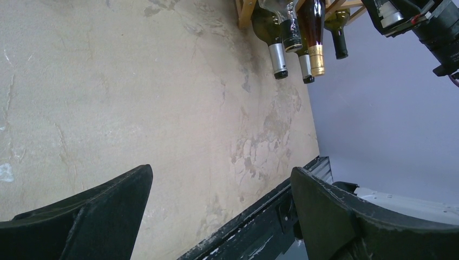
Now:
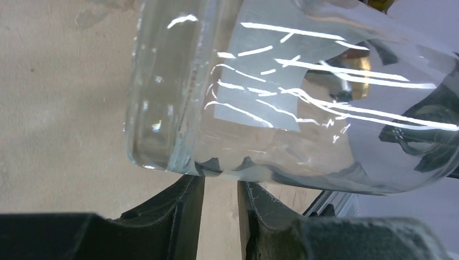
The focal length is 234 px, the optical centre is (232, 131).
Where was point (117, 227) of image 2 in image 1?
on the gripper
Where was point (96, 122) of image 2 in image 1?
[151, 72]
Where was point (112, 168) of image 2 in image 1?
[158, 102]
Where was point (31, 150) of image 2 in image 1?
[119, 79]
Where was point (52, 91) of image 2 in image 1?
[130, 48]
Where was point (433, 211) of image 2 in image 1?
[392, 189]
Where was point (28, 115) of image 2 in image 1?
[119, 59]
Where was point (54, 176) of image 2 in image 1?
[129, 97]
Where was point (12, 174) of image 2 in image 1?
[110, 89]
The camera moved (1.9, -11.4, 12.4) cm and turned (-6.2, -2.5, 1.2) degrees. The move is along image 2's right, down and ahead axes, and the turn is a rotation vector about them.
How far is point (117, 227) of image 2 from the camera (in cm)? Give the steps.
In image 1: it moves with the camera, so can't triangulate
Estimated depth ≈ 4.0 cm
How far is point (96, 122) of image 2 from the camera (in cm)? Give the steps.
In image 1: (151, 72)
Lens distortion: small
Corrected for the turn = (151, 72) rotated by (6.2, 2.5, -1.2) degrees = (158, 47)
Parallax in y = 47 - 122 = -75 px
Pixels from centre = 47 - 131 = -84 px
Depth = (focal length * move down - pixels from centre * move ahead) / parallax = (234 * (-11.4) - (-84) * 12.4) / (-75) = (-2667.6 - (-1041.6)) / (-75) = -1626 / (-75) = 21.7 cm
